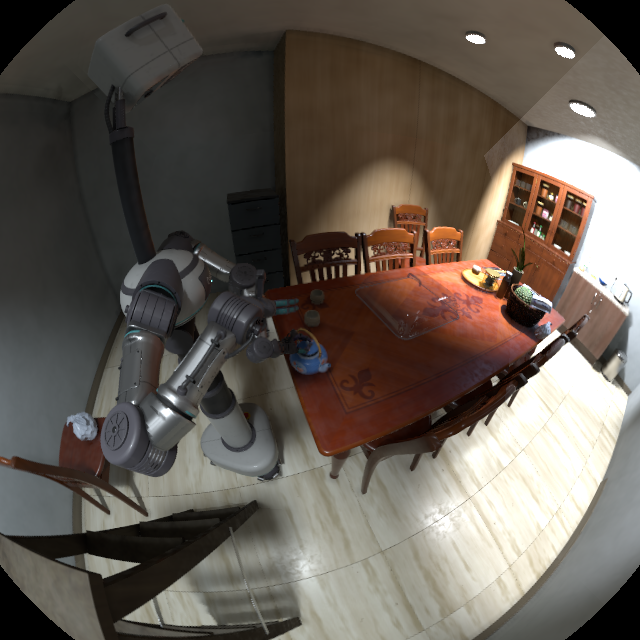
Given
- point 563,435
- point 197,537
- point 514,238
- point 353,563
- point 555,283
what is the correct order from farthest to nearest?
point 514,238 > point 555,283 > point 563,435 > point 353,563 > point 197,537

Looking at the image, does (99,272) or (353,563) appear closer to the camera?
(353,563)

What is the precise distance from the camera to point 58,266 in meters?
1.075

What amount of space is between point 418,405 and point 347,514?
0.817m

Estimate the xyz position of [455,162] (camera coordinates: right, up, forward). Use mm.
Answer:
(1452, 1687, 1936)

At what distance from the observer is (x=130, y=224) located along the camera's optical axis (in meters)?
0.387

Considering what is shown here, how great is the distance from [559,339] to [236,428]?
146.3cm

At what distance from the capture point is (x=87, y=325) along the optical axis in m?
1.457

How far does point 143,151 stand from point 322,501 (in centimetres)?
293.7

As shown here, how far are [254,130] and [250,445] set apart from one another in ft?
7.877

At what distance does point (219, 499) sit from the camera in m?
1.001

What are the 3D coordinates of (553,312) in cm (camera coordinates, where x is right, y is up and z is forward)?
(159.6, 5.1, 111.5)

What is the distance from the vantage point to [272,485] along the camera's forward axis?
1103 mm

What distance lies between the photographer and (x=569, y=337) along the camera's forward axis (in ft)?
2.320

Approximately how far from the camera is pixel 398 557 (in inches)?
30.02

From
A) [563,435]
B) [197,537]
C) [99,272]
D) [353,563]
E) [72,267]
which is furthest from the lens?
[99,272]

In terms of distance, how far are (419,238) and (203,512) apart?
114.57 inches

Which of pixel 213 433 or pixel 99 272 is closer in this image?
pixel 213 433

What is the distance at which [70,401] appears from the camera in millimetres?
1026

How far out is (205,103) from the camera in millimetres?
1331

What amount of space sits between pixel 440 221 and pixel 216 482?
3.111 meters

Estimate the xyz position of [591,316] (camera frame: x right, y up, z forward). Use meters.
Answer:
(3.167, 0.041, 1.543)

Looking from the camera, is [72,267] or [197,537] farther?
[72,267]
